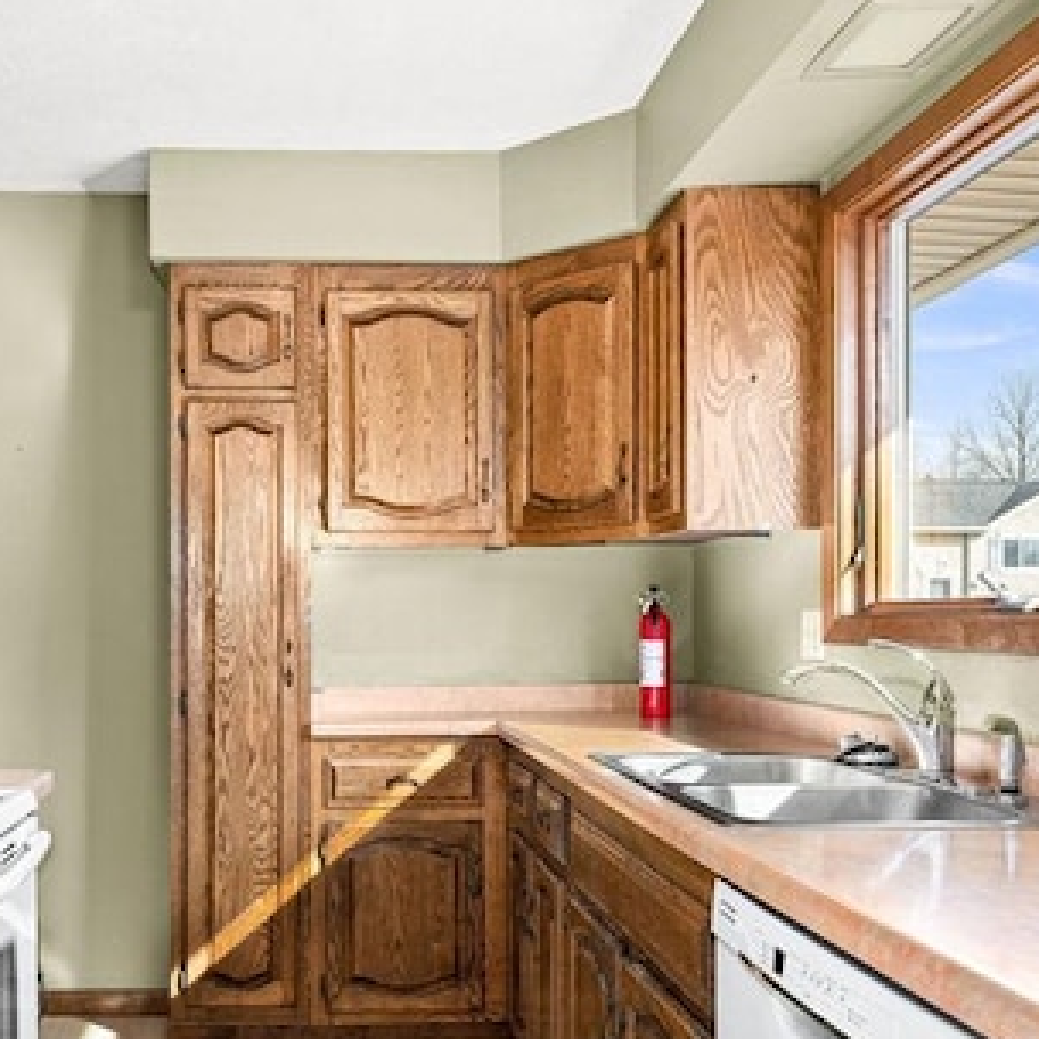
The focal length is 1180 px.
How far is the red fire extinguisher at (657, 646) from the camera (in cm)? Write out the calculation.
Opposite edges: (653, 586), (656, 724)
Actual span ~ 38.9 cm
Apparent span = sqrt((656 - 653)**2 + (724 - 586)**2) = 138 px
Distance from the camera = focal length * actual span / apparent span = 1180 * 38.9 / 138 = 332.6 cm
